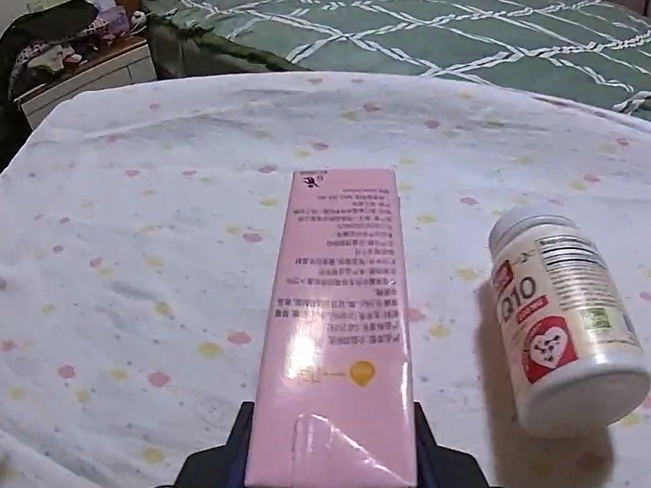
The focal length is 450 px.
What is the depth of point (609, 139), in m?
0.233
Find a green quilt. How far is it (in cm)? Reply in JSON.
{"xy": [407, 11], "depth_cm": 112.5}
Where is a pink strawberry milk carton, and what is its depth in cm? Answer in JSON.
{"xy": [331, 447], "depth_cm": 9.7}
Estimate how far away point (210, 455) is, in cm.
9.4
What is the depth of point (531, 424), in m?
0.129
